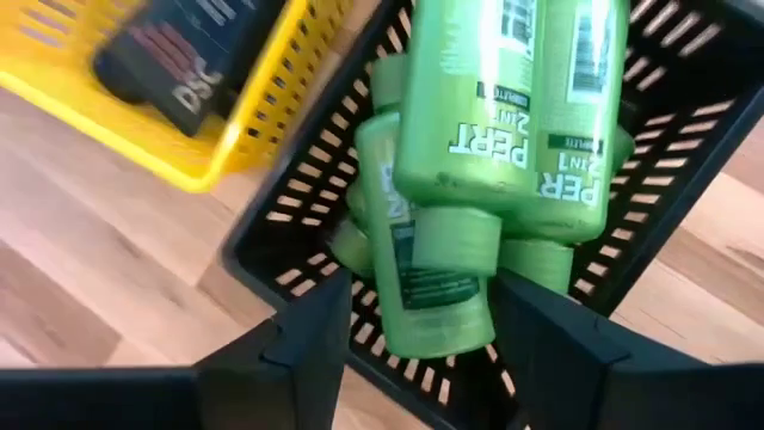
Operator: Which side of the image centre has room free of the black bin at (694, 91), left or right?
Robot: left
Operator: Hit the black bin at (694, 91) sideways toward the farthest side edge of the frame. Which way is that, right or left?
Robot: left
